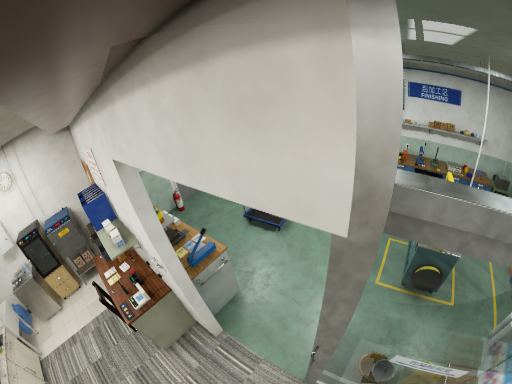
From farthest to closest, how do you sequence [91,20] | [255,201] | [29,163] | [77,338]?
[29,163] → [77,338] → [255,201] → [91,20]

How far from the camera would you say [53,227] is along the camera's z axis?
2.226 metres

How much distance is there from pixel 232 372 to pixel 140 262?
1617mm

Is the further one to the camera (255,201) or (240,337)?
(240,337)

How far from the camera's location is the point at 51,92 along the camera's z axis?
1.244 feet

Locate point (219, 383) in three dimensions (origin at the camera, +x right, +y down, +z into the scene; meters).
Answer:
(-0.369, 1.936, 1.539)

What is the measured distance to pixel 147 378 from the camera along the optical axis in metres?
1.533

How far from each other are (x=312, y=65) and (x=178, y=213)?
15.093ft

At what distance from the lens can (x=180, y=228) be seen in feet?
8.574

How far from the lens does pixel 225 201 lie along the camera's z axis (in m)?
4.564

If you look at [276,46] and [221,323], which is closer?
[276,46]

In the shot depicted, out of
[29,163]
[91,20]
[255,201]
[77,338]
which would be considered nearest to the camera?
[91,20]

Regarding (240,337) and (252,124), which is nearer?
(252,124)

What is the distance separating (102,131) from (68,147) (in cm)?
290.4

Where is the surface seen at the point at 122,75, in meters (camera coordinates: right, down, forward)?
(-0.390, -0.340, 0.478)

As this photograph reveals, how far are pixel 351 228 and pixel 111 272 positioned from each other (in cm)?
275.5

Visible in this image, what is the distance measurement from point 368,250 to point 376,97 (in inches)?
8.13

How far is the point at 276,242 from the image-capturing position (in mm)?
3286

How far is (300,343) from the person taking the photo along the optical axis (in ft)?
6.079

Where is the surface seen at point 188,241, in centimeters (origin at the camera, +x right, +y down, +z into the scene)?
(-78.7, 57.7, 237.6)

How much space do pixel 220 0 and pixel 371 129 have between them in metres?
0.262

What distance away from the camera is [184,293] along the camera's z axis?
1.566m

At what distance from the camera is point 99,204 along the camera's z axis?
177.9 cm
